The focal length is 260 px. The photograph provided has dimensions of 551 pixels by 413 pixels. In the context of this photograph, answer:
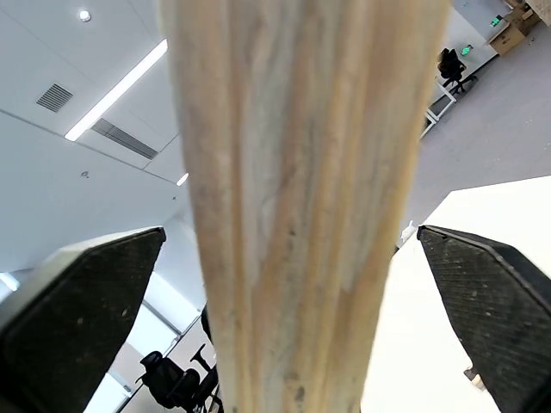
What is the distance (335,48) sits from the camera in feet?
0.207

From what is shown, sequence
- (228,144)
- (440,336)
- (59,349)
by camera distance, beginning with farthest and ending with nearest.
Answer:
(440,336) > (228,144) > (59,349)

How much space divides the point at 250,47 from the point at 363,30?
0.090 ft

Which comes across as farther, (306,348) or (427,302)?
(427,302)

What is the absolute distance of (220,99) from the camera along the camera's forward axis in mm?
68

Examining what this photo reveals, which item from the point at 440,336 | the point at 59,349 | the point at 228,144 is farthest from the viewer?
the point at 440,336

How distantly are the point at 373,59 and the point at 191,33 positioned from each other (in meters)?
0.047

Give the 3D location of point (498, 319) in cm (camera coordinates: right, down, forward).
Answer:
(5.1, 2.4, 6.2)

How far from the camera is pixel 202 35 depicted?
0.216 feet

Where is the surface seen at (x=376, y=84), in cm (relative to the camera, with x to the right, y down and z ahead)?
(2.4, -3.4, 6.7)

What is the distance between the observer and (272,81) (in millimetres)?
63

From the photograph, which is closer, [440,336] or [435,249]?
[435,249]

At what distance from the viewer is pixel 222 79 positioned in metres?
0.066

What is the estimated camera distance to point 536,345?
5.1cm

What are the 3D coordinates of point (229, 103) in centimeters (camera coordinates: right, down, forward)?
(-1.4, -3.0, 6.7)

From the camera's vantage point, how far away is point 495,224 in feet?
1.691

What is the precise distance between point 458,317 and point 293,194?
60mm

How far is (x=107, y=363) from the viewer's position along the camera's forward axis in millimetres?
62

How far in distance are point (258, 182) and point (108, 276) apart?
43 millimetres

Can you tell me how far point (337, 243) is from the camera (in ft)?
0.225

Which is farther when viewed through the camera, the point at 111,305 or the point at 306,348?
the point at 306,348

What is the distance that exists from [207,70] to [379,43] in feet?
0.144

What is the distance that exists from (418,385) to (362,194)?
0.449m
